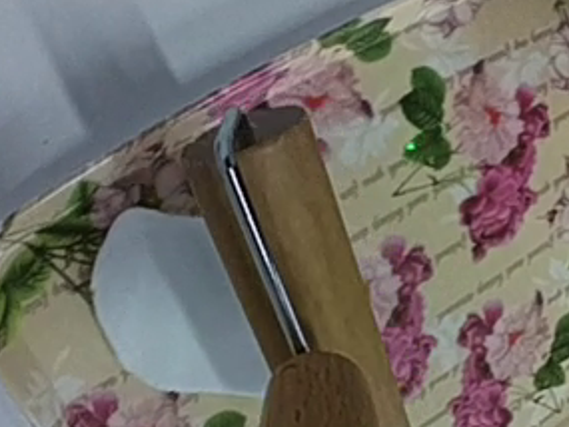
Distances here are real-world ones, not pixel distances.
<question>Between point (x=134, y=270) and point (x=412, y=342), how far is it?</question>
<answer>10.5 cm</answer>
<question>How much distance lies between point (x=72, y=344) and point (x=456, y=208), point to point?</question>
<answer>14.3 cm</answer>
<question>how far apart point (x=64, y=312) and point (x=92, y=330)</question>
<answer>1.1 cm</answer>
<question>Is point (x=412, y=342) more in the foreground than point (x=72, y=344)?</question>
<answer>no</answer>
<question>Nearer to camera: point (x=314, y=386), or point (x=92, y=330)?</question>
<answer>point (x=314, y=386)</answer>
